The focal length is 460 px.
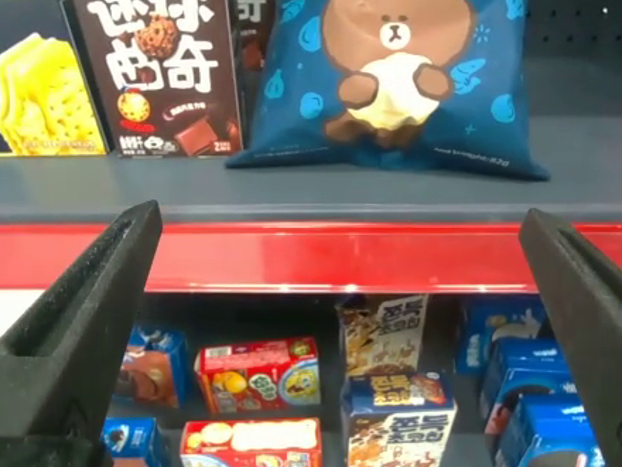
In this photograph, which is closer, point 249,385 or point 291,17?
point 291,17

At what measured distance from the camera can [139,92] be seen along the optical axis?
30.6cm

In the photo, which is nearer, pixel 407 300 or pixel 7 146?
pixel 7 146

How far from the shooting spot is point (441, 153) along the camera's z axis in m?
0.296

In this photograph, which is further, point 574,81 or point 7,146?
point 574,81

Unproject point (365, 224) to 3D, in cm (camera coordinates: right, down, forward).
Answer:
(3.2, -0.5, 27.2)

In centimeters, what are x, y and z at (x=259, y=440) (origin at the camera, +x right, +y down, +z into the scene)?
(-5.7, 23.1, 50.9)

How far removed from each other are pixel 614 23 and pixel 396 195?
0.375m

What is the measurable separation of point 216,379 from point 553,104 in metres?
0.490

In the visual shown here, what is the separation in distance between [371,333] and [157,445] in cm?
29.6

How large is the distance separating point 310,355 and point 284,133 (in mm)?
382

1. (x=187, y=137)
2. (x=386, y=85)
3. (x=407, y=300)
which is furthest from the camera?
(x=407, y=300)

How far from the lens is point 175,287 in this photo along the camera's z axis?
28.1 cm

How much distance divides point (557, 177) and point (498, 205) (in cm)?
6.0

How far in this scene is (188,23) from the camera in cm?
27.8

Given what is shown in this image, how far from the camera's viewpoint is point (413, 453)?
0.507 meters

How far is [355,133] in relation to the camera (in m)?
0.287

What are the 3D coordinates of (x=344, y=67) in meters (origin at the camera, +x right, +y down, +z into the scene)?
(0.019, -0.096, 0.272)

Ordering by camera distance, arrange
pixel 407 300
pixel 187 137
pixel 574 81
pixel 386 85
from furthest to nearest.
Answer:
pixel 407 300 > pixel 574 81 > pixel 187 137 > pixel 386 85

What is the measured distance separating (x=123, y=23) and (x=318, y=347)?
50.2 centimetres

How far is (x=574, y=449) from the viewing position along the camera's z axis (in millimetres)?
482

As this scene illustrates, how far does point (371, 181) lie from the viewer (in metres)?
0.304

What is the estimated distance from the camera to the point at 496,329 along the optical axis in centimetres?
60.3
